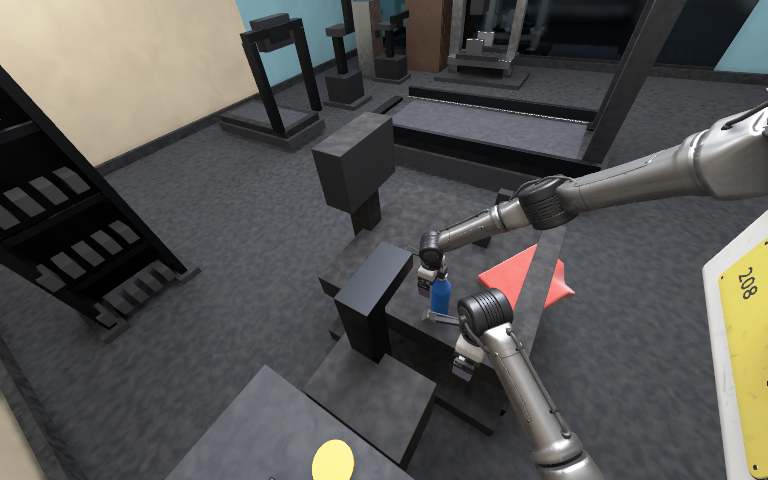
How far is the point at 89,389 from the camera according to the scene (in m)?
1.57

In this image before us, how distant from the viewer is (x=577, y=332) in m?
1.58

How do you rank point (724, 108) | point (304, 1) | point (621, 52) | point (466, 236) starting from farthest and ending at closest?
1. point (304, 1)
2. point (621, 52)
3. point (724, 108)
4. point (466, 236)

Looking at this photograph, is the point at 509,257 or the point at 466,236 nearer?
the point at 466,236

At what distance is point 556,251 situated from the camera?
121.9cm

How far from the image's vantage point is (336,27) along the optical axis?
3437 mm

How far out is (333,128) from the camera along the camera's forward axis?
359.5 centimetres

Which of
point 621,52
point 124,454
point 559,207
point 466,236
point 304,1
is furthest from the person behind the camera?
point 304,1

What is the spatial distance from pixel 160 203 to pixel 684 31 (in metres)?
6.30

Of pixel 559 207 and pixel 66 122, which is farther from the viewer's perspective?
pixel 66 122

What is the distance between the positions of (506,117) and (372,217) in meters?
2.04

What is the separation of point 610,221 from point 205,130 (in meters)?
4.61

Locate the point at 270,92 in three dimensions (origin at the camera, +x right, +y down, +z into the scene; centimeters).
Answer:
(-108.5, -141.0, 275.8)

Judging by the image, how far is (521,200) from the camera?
647mm

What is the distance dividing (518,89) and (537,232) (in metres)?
3.48

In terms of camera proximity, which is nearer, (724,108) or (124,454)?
(124,454)

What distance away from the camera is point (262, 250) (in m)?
2.21

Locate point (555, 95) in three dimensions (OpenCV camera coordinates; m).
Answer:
(2.235, -1.883, 3.760)

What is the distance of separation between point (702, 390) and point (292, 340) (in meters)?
2.04

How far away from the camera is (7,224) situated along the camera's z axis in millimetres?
1260

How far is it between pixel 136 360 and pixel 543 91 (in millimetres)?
4993

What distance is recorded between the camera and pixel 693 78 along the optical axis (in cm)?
375.1

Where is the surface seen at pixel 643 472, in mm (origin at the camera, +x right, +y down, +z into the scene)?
(1046, 937, 1162)
